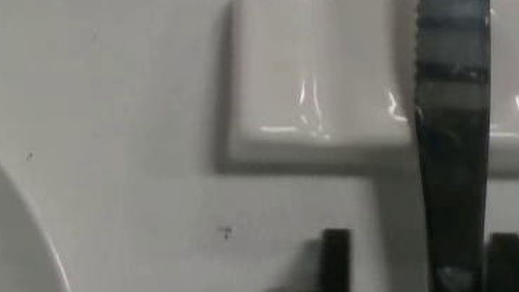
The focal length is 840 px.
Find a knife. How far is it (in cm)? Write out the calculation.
Position in the image: (454, 139)
Endpoints: (417, 139), (489, 139)
Size in pixels = 489 - 417 = 72 px
Real size ≈ 1.6 cm
Distance = focal length * real size / size in pixels = 840 * 1.6 / 72 = 18.7 cm
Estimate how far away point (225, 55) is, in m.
0.220
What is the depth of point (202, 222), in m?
0.211
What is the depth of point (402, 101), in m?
0.203
